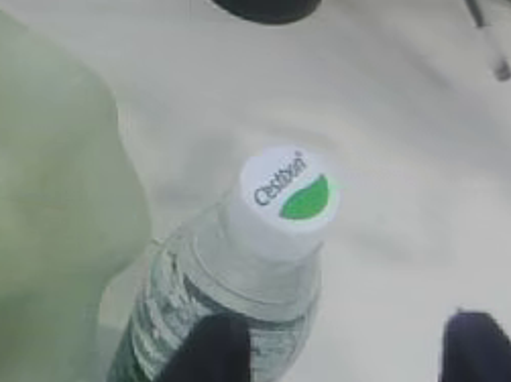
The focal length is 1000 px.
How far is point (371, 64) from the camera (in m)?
0.583
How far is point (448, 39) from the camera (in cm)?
61.8
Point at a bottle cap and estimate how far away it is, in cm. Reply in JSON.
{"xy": [279, 208], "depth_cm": 28.2}
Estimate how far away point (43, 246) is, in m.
0.434
